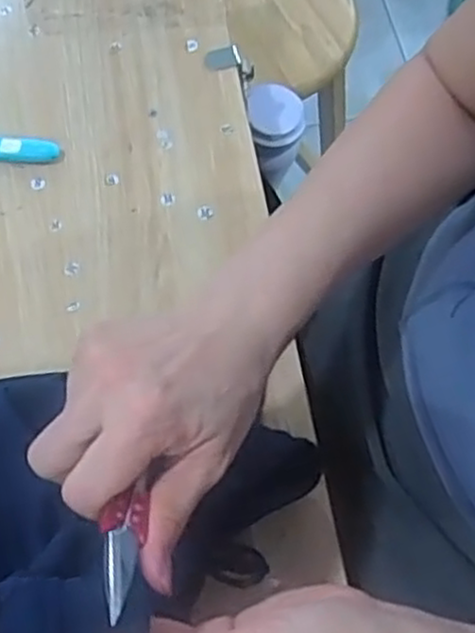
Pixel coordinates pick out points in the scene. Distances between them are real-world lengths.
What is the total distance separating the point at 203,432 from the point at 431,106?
0.211 metres

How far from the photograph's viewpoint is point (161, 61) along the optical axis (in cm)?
60.7

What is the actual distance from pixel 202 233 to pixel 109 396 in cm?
27.2

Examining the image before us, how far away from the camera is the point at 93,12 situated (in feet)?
2.058

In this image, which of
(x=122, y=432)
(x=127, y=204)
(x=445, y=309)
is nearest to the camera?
(x=122, y=432)

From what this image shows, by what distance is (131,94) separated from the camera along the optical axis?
596mm

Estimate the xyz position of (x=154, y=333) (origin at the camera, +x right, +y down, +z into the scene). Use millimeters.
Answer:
(-38, 7, 331)

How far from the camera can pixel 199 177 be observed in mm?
571

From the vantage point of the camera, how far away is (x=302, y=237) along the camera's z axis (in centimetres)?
37.0

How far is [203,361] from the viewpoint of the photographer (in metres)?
0.322

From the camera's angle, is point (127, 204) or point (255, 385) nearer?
point (255, 385)

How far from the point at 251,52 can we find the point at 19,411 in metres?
0.574

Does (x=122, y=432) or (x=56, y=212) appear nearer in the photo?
(x=122, y=432)

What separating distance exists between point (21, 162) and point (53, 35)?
0.138 meters

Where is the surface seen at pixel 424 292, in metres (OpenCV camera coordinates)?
(0.107, -0.016, 0.453)

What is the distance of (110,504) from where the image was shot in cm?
29.5

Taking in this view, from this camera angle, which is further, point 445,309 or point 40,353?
point 40,353

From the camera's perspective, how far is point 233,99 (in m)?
0.599

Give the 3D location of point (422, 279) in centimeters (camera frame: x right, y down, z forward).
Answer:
(10.7, -2.4, 46.0)

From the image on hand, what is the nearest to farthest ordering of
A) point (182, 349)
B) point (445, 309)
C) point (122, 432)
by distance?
point (122, 432), point (182, 349), point (445, 309)

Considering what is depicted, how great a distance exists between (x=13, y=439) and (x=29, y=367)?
72mm

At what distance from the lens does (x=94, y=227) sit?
0.557 meters

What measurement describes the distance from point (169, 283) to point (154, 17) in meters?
0.255
